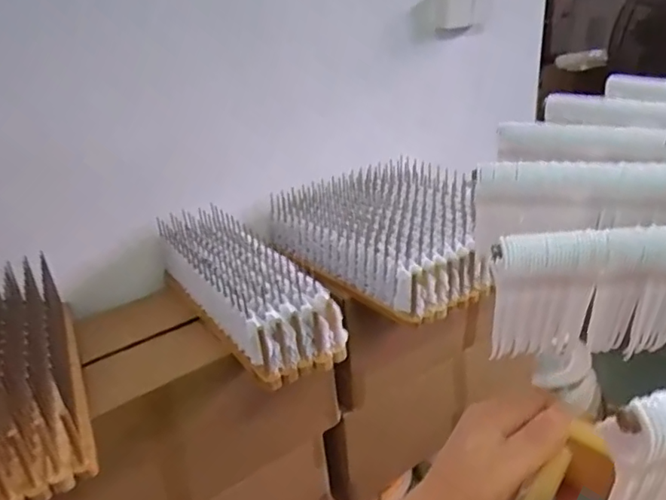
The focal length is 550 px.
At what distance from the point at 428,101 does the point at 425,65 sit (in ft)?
0.307

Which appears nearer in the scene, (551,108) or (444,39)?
(551,108)

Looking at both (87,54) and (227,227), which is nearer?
(87,54)

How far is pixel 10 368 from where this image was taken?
0.715 m

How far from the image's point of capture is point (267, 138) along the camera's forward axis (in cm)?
115.4

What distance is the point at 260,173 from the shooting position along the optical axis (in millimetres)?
1189

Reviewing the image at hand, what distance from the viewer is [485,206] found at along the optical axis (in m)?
0.348

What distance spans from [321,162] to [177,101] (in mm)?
494

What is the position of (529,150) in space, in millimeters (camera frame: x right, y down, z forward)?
(153, -78, 425)

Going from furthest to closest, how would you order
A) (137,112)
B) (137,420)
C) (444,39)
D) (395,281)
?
(444,39)
(395,281)
(137,420)
(137,112)

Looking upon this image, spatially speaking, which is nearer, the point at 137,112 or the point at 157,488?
the point at 137,112

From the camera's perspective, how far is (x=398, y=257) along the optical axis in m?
1.023

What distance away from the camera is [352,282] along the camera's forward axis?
3.628 ft

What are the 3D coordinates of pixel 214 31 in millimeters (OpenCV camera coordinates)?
(-195, -359, 894)

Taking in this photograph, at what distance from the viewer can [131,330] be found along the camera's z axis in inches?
39.59

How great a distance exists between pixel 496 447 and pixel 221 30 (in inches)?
32.37

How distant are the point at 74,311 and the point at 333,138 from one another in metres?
0.691

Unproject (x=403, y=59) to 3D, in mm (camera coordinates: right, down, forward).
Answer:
(177, -477, 1367)

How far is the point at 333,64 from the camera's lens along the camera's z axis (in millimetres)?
1230

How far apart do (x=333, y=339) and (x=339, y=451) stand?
1.633 feet

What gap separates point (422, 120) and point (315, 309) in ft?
2.608

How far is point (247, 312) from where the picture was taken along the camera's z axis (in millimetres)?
851

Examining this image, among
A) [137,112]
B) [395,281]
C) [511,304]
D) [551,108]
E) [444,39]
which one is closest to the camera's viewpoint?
[511,304]
